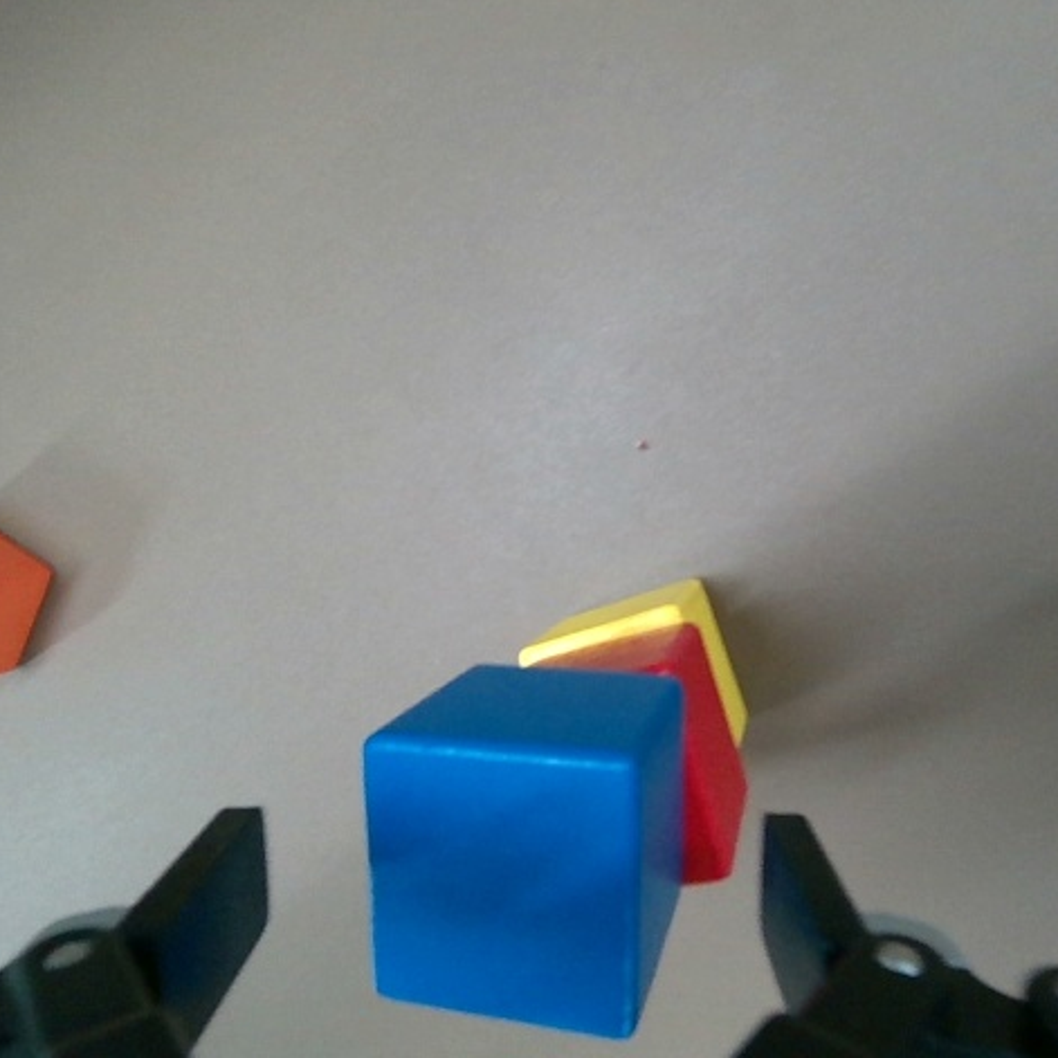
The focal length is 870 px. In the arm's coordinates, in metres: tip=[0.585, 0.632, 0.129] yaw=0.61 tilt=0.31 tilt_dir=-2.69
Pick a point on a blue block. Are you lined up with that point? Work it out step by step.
Blue block: pixel (522, 789)
Spot straight below the gripper: (523, 838)
Gap right in the picture ≈ 0.007 m
Gap up in the picture ≈ 0.017 m
Picture right, in the arm's axes = (cos(yaw), sin(yaw)) = (cos(0.61), sin(0.61)) = (0.820, 0.573)
Picture up, in the arm's axes = (-sin(yaw), cos(yaw)) = (-0.573, 0.820)
Move = gap right * picture right + gap up * picture up = 0.007 * (0.820, 0.573) + 0.017 * (-0.573, 0.820) = (-0.004, 0.018) m
Goal = tip + move = (0.585, 0.632) + (-0.004, 0.018) = (0.581, 0.650) m
Length of the move = sqrt((-0.004)^2 + 0.018^2) = 0.018 m
Lined up (within 0.02 m)? 0.018 < 0.02, so yes
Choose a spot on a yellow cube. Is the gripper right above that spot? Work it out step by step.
Yellow cube: pixel (681, 603)
Spot straight below the gripper: (523, 838)
Gap right in the picture ≈ 0.013 m
Gap up in the picture ≈ 0.030 m
Picture right, in the arm's axes = (cos(yaw), sin(yaw)) = (cos(0.61), sin(0.61)) = (0.820, 0.573)
Picture up, in the arm's axes = (-sin(yaw), cos(yaw)) = (-0.573, 0.820)
Move = gap right * picture right + gap up * picture up = 0.013 * (0.820, 0.573) + 0.030 * (-0.573, 0.820) = (-0.007, 0.032) m
Goal = tip + move = (0.585, 0.632) + (-0.007, 0.032) = (0.578, 0.664) m
Length of the move = sqrt((-0.007)^2 + 0.032^2) = 0.033 m
Lined up (within 0.02 m)? 0.033 >= 0.02, so no
